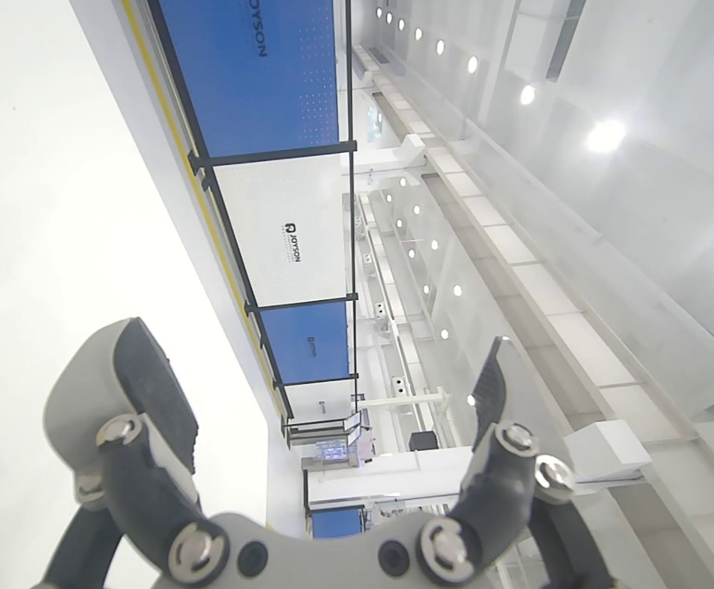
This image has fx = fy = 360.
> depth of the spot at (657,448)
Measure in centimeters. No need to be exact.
300cm
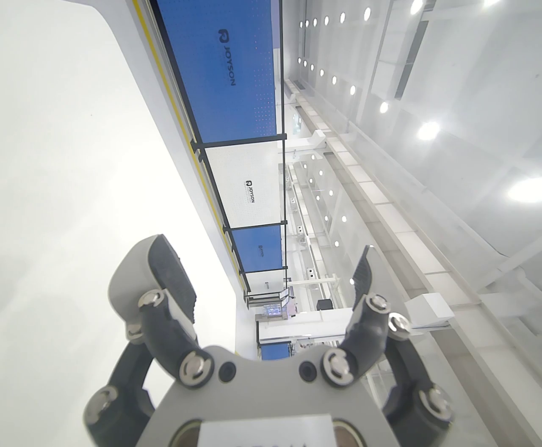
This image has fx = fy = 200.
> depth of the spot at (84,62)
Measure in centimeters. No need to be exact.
22cm
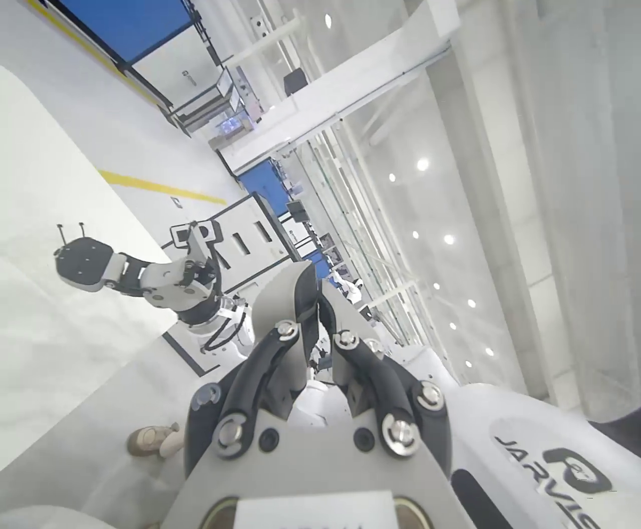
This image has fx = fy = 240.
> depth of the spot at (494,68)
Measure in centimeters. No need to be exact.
204cm
